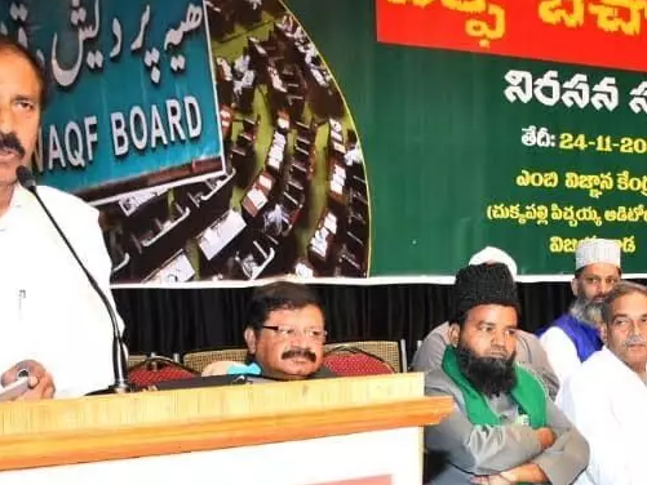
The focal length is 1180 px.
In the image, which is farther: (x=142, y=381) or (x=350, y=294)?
(x=350, y=294)

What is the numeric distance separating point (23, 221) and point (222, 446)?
78 cm

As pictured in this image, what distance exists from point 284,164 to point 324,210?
258mm

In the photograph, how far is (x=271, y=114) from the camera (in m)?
4.80

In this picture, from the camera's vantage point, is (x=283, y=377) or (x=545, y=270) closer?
(x=283, y=377)

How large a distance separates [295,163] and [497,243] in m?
1.08

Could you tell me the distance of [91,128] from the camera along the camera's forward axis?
4437 mm

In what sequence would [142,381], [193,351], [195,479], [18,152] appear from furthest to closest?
[193,351] → [142,381] → [18,152] → [195,479]

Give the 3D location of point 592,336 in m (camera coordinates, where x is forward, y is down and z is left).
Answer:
(4.46, 0.36, -1.04)

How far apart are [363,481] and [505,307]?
1391 mm

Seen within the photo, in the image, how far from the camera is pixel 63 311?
81.5 inches

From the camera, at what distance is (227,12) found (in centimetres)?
472

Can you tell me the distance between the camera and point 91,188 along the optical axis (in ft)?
14.5

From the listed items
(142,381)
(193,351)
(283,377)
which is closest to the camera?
(283,377)

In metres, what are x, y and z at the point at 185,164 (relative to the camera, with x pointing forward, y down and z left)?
(4.60, -0.29, 0.51)

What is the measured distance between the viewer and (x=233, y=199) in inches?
185

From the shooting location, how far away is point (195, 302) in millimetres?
4730

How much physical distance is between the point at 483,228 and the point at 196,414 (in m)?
3.96

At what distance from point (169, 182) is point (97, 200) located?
0.28m

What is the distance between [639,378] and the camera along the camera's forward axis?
3.33 m

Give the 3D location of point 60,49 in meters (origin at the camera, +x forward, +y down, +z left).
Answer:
(4.38, -0.67, 0.91)

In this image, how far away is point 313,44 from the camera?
16.1 ft
